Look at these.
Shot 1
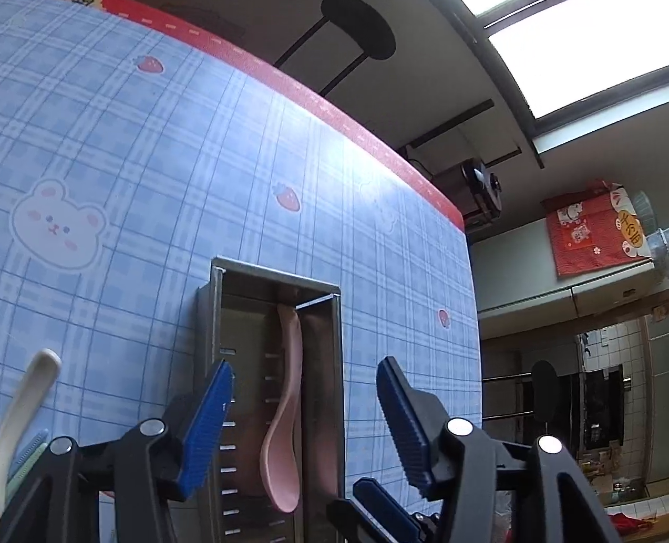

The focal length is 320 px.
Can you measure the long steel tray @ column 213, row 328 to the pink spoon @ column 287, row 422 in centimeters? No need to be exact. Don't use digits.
nine centimetres
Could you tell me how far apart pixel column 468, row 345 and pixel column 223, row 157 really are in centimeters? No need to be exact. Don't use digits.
forty-three centimetres
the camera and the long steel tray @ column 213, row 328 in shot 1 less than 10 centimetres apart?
no
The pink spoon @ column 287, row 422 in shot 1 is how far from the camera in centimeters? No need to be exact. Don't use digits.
twenty centimetres
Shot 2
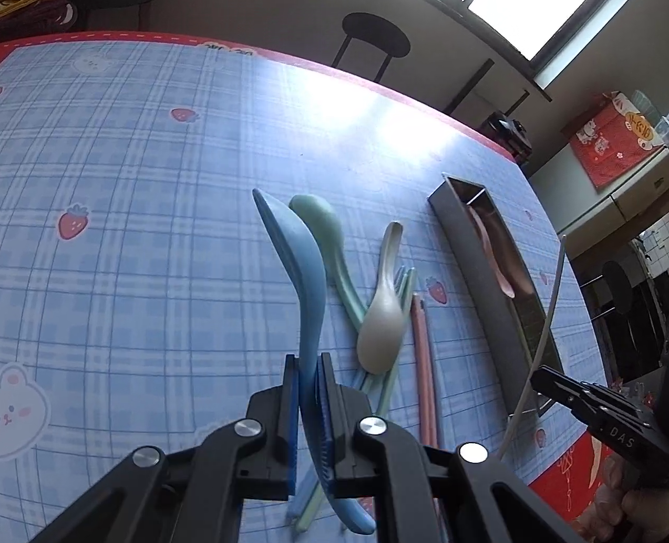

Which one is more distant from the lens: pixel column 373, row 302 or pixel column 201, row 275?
pixel column 373, row 302
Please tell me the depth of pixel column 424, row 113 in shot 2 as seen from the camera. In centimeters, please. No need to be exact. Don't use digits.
fifty-five centimetres
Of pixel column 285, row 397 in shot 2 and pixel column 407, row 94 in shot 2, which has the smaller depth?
pixel column 285, row 397 in shot 2
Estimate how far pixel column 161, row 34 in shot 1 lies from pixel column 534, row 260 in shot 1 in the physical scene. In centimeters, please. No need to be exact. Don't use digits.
one hundred eighty-two centimetres
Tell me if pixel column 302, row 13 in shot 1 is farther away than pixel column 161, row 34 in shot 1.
yes
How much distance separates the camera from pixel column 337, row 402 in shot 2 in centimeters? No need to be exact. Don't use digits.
nine centimetres
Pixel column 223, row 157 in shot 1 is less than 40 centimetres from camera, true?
yes
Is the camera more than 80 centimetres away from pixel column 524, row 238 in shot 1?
yes
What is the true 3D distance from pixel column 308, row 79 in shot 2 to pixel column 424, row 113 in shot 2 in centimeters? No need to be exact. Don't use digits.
twenty-five centimetres
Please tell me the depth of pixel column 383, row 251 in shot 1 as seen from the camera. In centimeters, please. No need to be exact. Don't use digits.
thirty-seven centimetres
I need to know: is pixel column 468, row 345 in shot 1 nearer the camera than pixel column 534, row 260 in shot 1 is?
yes
